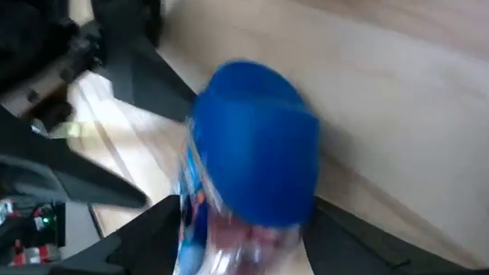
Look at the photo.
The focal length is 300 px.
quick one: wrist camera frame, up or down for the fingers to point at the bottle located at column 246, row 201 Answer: Going by the hand-eye camera, the hand must shift toward the bottle located at column 246, row 201 up.
